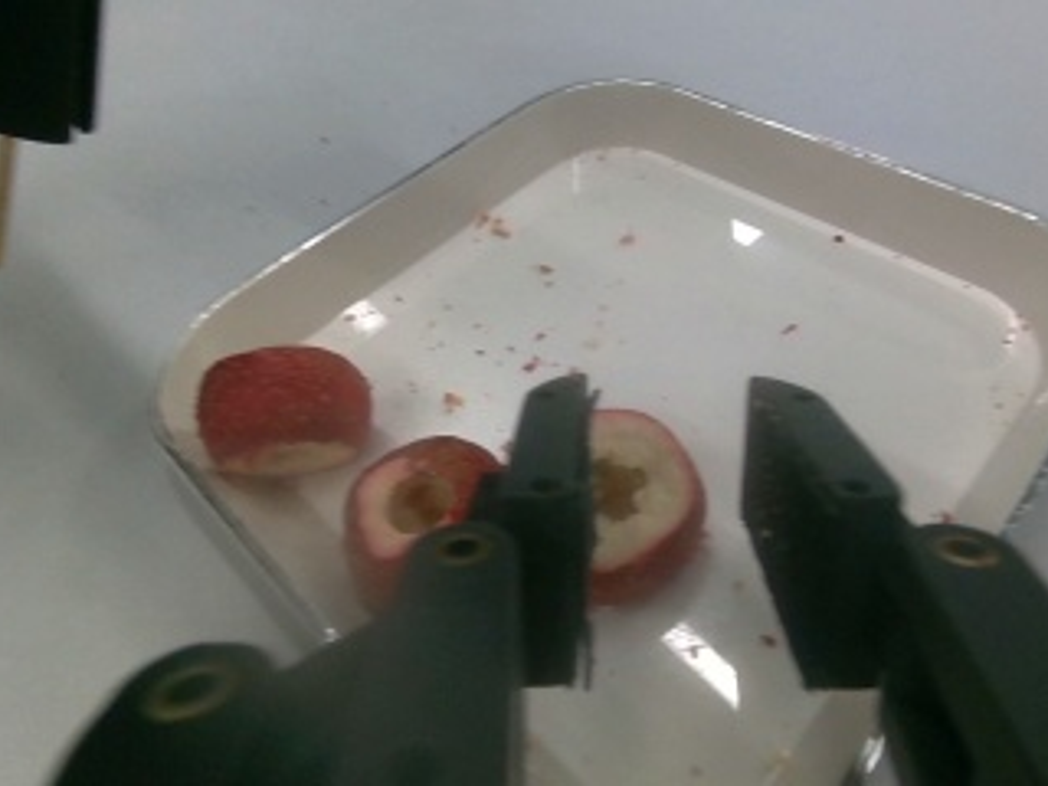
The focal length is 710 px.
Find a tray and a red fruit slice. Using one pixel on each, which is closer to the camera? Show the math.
Tray: at (650, 243), depth ≈ 17.7 cm
Red fruit slice: at (286, 404), depth ≈ 12.2 cm
Comparison: 12.2 < 17.7
Closer to the camera: red fruit slice
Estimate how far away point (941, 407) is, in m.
0.138
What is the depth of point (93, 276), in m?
0.197
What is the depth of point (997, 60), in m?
0.219
